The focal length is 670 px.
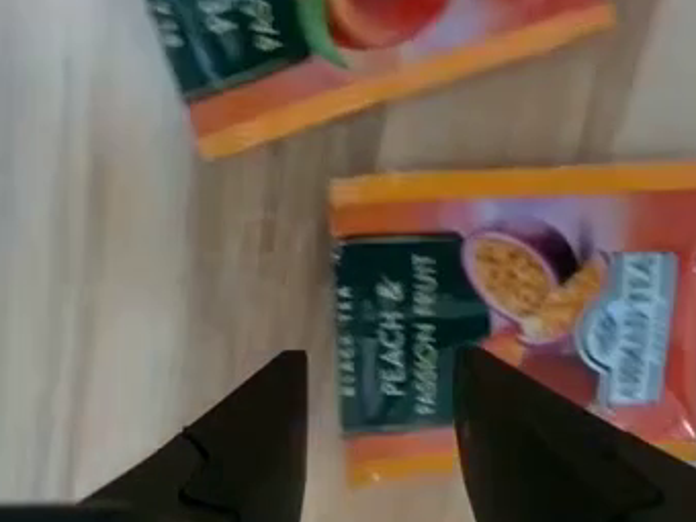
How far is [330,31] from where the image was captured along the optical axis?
0.369 feet

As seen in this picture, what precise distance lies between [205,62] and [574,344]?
88mm

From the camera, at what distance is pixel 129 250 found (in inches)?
5.00

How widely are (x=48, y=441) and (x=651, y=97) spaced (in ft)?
0.457

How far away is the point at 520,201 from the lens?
0.407ft

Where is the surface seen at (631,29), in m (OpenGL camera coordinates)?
(0.050, 0.040, -0.117)

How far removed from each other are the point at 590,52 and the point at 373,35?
39 mm

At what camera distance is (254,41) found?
11.2 centimetres

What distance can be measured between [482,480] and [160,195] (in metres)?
0.076

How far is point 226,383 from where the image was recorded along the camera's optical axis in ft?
0.451

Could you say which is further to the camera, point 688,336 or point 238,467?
point 688,336

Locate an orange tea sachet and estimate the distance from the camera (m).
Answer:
[537,310], 0.130 m

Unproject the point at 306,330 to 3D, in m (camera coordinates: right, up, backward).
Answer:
(-0.009, -0.014, -0.134)

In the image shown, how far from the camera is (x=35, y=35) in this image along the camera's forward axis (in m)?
0.113

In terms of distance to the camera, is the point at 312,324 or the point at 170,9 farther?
the point at 312,324

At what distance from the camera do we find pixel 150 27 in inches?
4.48

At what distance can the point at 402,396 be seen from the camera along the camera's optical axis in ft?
0.442
